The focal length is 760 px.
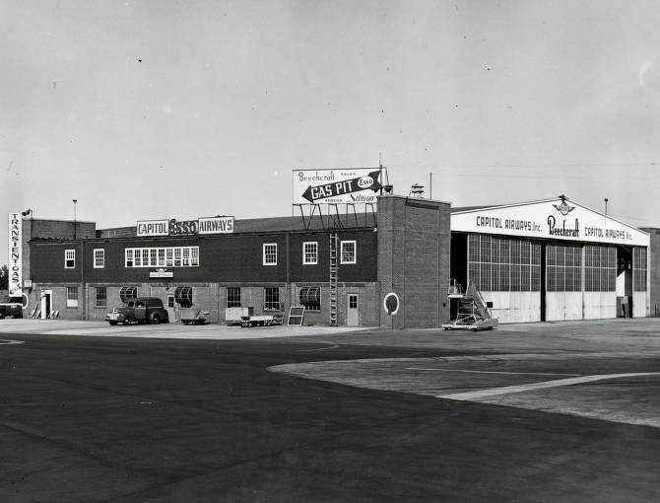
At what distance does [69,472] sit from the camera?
10273mm

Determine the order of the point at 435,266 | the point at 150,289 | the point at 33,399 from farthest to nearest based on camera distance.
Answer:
the point at 150,289
the point at 435,266
the point at 33,399

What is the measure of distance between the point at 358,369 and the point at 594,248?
53.9 m

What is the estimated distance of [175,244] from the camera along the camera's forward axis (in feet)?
218

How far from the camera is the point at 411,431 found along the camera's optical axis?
1320 cm

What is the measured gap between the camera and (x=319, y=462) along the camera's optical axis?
426 inches

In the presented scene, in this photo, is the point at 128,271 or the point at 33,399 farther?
the point at 128,271

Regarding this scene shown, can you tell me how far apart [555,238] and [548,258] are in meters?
1.95

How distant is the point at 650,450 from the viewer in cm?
1180

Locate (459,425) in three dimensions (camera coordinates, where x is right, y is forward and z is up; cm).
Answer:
(236, 1380, -316)

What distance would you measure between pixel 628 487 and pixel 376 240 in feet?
147

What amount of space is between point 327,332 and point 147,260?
2522 centimetres

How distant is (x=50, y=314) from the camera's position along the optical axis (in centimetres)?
7394

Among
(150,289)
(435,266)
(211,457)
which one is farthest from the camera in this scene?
(150,289)

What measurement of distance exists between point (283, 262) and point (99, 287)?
21.5 meters

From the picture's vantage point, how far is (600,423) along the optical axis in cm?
1420

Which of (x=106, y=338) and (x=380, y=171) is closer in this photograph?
(x=106, y=338)

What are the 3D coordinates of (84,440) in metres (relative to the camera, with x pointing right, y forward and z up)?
(-4.03, 12.45, -3.09)

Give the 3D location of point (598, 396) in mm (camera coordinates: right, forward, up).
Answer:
(6265, 17719, -3391)

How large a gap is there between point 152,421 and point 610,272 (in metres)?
67.6

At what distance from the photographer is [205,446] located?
39.1ft

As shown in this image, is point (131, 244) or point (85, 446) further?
point (131, 244)

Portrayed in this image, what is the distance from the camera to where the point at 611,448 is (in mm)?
11930
